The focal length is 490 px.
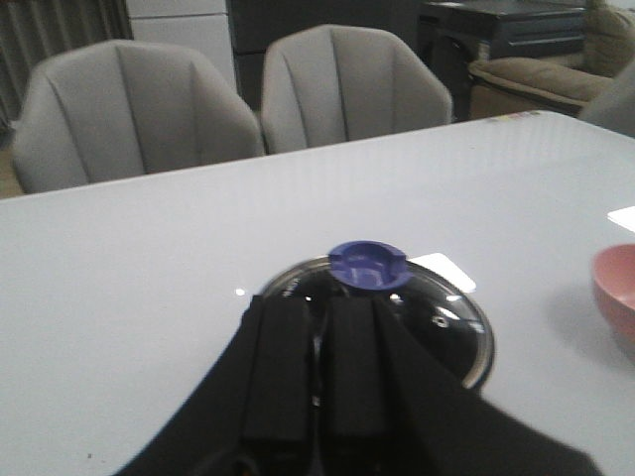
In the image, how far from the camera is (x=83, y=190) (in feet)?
2.581

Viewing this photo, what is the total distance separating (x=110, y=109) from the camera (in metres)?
1.049

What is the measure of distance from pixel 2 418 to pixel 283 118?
2.739ft

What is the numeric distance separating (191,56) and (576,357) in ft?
3.163

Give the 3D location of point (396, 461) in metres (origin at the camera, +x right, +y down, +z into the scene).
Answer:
(0.012, 0.037, 0.075)

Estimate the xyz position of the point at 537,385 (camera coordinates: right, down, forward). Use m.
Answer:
(0.184, 0.142, 0.413)

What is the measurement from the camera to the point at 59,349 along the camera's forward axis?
1.544ft

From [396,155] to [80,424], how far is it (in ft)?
2.166

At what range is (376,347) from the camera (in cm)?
9.6

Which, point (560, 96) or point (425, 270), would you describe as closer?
point (425, 270)

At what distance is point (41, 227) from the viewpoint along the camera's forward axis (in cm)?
68.3

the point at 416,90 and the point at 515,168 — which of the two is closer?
the point at 515,168

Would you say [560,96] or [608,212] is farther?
[560,96]

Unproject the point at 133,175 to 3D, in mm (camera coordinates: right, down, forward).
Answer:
(-415, -92, 1097)

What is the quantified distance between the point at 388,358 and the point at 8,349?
1.659 ft

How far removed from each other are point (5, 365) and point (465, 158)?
730 mm

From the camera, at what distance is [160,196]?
764 mm

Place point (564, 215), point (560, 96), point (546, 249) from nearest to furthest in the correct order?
1. point (546, 249)
2. point (564, 215)
3. point (560, 96)

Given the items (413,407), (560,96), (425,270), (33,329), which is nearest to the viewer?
(413,407)

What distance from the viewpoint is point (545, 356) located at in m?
0.441

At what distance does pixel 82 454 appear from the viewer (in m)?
0.369

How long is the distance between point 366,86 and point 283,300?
1.185m

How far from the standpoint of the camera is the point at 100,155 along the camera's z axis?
104.5 cm
